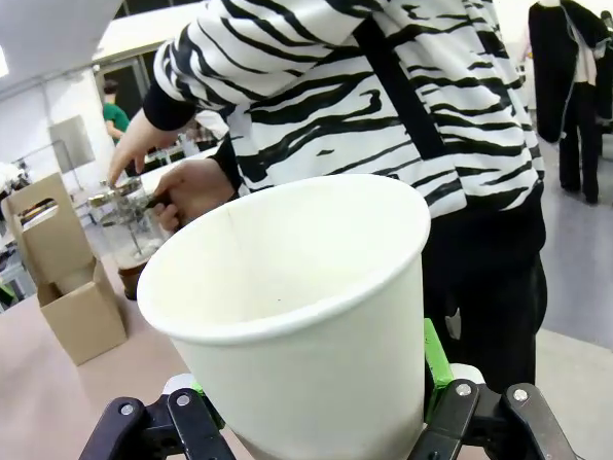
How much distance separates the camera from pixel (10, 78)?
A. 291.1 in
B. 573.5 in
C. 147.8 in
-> C. 147.8 in
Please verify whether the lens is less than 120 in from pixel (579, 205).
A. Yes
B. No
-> A. Yes
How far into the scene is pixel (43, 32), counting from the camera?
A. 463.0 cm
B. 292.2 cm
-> B. 292.2 cm
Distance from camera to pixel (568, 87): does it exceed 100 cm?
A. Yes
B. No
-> A. Yes
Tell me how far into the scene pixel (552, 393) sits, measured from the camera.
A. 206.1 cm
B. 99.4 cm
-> B. 99.4 cm
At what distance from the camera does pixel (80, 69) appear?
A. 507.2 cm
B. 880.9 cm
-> A. 507.2 cm
